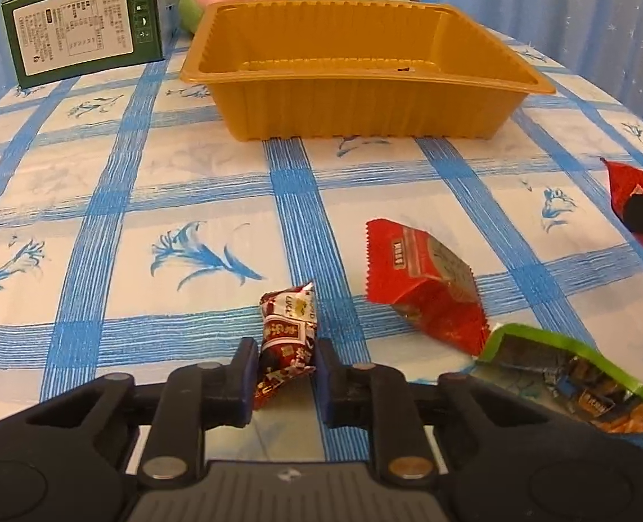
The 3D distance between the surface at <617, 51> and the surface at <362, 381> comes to 1.062 meters.
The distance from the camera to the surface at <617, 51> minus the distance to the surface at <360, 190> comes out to 0.452 meters.
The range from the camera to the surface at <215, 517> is 0.049 meters.
